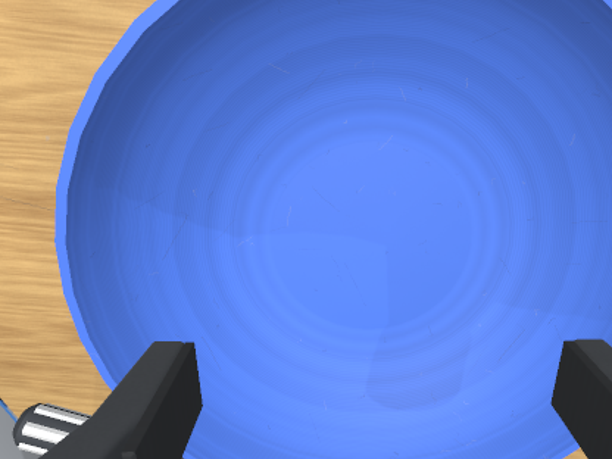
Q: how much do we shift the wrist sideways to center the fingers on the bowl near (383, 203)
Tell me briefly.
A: From here, 7 mm right.
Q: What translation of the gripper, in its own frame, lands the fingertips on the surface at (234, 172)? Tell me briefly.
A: Looks like 46 mm left, 39 mm up and 66 mm forward.
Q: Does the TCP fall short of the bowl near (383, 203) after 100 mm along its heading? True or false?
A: false
